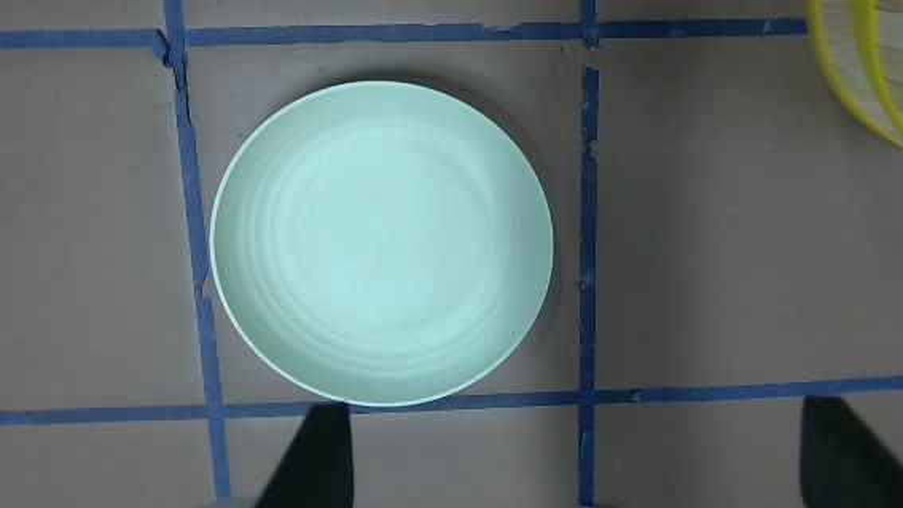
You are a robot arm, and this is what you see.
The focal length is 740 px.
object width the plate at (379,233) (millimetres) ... 200
